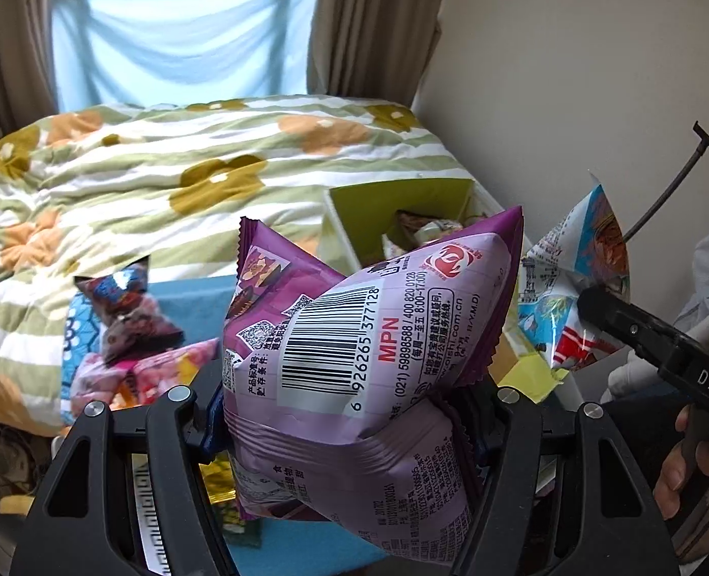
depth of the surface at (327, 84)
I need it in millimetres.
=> Roughly 1183 mm from the viewpoint.
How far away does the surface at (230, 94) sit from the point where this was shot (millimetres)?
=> 1167 mm from the camera.
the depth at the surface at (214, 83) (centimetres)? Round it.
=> It's about 109 cm away.
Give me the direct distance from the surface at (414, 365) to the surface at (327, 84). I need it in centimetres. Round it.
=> Straight line: 145 cm.
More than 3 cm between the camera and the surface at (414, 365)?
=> Yes
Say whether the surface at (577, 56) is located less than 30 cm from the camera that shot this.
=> No
